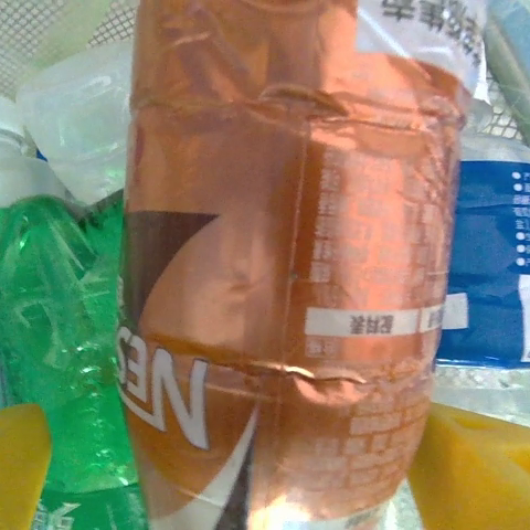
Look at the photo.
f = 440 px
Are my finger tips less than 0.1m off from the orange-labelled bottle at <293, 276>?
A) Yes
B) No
A
